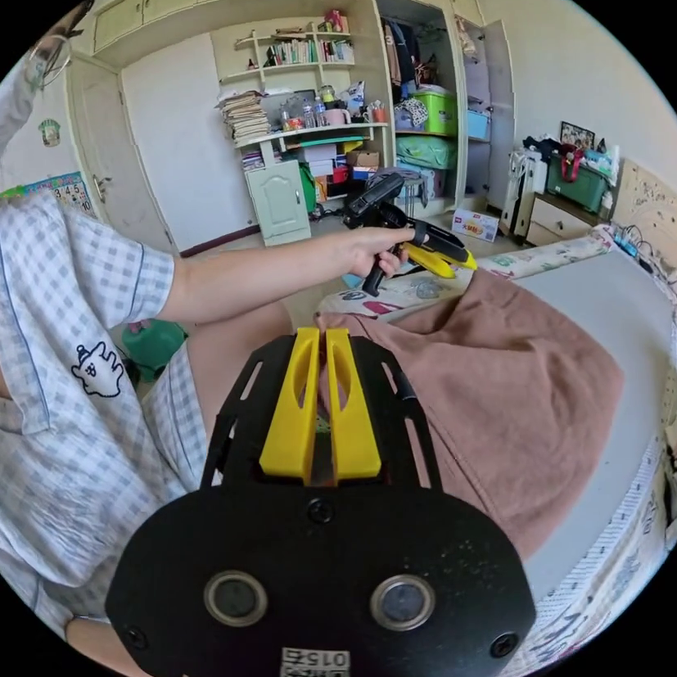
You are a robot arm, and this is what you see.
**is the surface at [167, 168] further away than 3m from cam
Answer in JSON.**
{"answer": false}

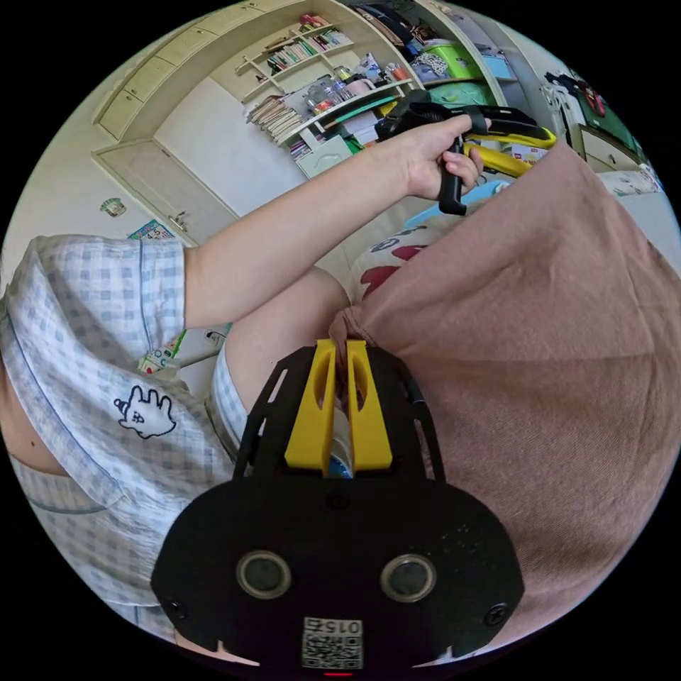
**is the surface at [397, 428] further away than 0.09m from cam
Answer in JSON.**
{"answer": false}

